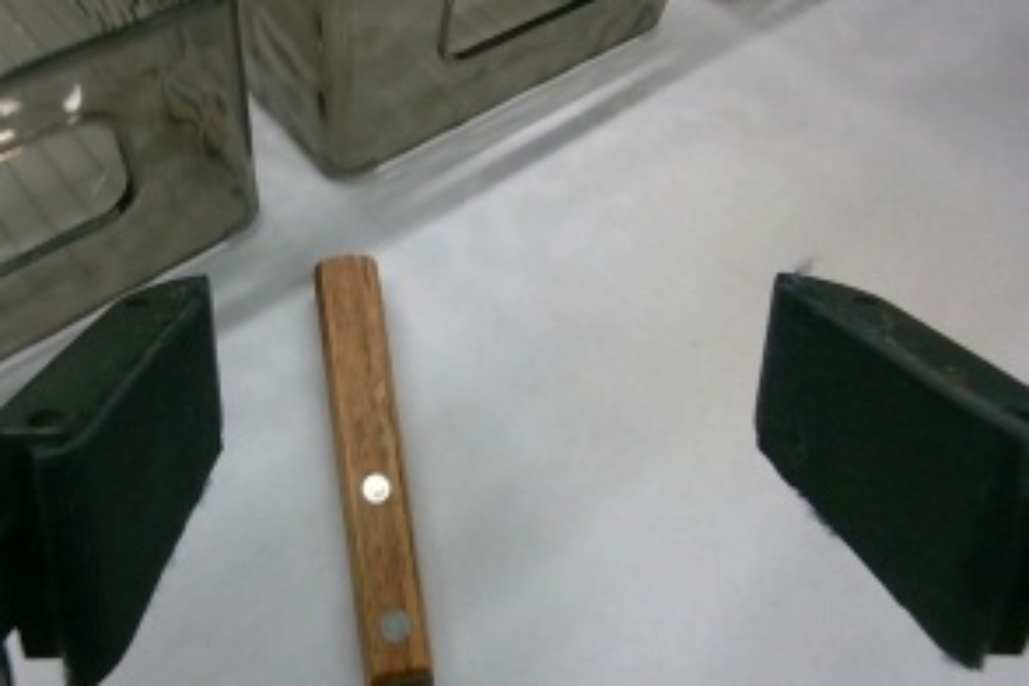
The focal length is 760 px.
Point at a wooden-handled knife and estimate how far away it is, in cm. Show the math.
Position in the image: (372, 460)
Edge pixels: (341, 476), (400, 468)
Apparent span = √((400 - 341)² + (476 - 468)²) = 60 px
Real span ≈ 1.3 cm
Depth = focal length × real span / apparent span = 760 × 1.3 / 60 = 16.5 cm
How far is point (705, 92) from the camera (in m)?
0.268
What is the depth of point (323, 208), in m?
0.221
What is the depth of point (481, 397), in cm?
19.0
